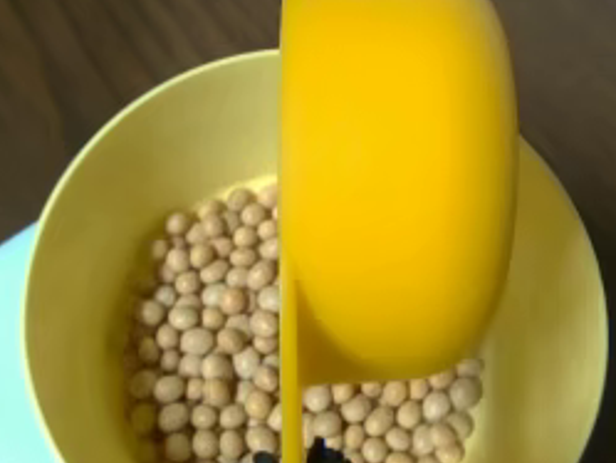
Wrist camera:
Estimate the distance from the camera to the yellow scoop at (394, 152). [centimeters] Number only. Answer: 9.7
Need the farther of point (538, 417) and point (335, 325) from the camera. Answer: point (538, 417)
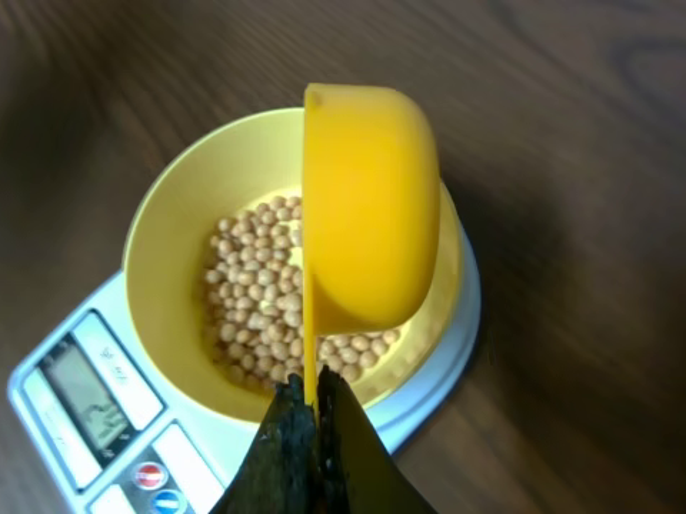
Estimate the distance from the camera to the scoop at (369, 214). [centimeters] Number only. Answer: 9.7
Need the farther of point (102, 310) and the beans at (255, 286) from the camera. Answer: point (102, 310)
